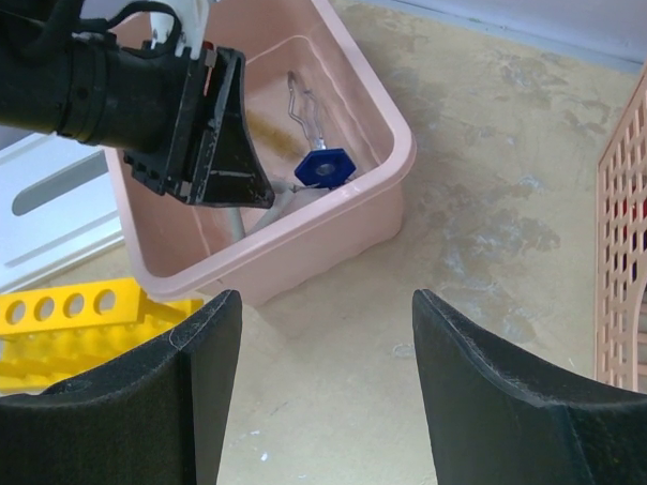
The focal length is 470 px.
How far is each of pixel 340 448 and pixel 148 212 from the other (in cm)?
24.6

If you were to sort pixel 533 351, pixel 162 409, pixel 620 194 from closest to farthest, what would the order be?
pixel 162 409 < pixel 620 194 < pixel 533 351

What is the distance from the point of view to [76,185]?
55.7cm

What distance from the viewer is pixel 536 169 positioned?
1.371ft

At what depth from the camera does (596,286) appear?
0.368 meters

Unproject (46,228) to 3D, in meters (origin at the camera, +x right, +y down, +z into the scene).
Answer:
(-0.325, -0.016, 0.547)

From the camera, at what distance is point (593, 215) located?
0.389m

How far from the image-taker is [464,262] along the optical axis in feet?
1.331

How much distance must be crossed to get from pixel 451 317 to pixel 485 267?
306 millimetres

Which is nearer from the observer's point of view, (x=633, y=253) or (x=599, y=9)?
(x=633, y=253)

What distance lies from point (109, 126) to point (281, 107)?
0.279 metres

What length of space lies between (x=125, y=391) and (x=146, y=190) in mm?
342

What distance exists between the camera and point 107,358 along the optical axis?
456 millimetres

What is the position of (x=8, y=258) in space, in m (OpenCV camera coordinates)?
(-0.372, 0.019, 0.550)

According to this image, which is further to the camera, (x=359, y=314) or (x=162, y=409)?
(x=359, y=314)

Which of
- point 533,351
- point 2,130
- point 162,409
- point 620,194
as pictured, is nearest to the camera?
point 162,409

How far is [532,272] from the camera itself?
1.267ft

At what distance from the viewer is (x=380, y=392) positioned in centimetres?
38.6

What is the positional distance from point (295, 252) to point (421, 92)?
0.244 meters

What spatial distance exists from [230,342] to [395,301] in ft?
0.970

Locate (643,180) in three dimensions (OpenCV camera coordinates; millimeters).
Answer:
(201, -39, 288)

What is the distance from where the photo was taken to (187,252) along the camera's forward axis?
398 mm

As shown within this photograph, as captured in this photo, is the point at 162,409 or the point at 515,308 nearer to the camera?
the point at 162,409
